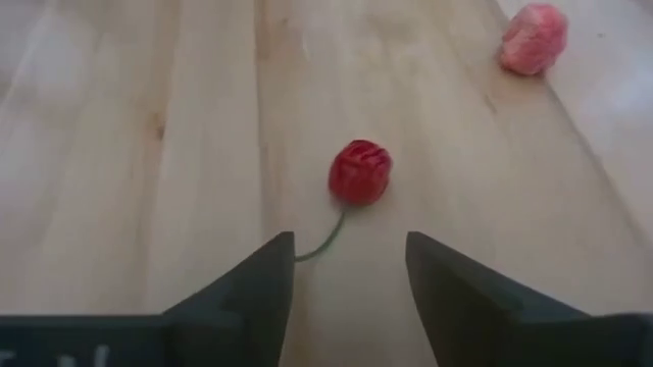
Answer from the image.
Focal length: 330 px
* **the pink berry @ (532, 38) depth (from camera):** 6 in
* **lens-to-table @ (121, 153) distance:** 6 in
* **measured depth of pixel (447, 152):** 6 in
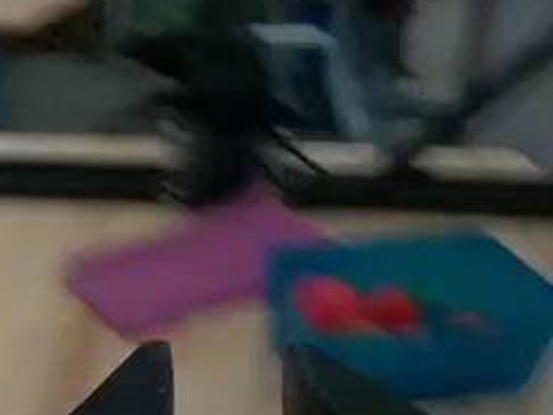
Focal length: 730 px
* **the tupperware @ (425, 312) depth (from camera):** 23 in
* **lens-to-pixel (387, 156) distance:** 31 in
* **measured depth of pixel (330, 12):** 78 in
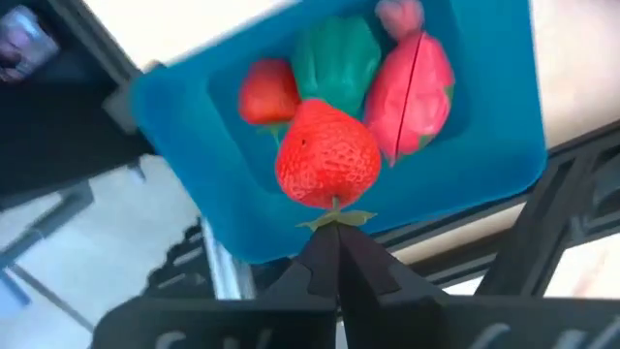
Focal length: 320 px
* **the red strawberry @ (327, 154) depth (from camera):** 4 in
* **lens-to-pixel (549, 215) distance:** 7 in
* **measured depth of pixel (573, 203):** 7 in
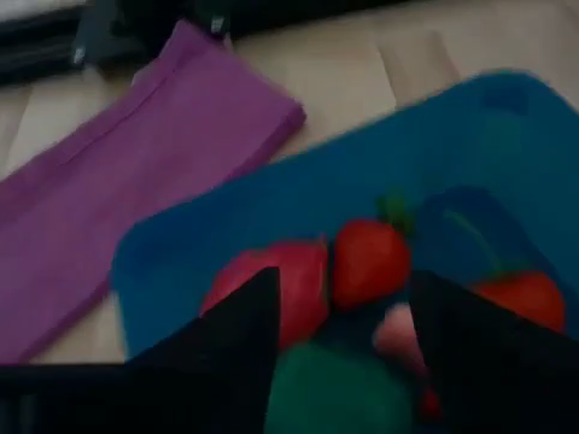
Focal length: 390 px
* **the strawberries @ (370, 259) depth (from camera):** 6 in
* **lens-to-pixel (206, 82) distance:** 11 in
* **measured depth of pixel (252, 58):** 12 in
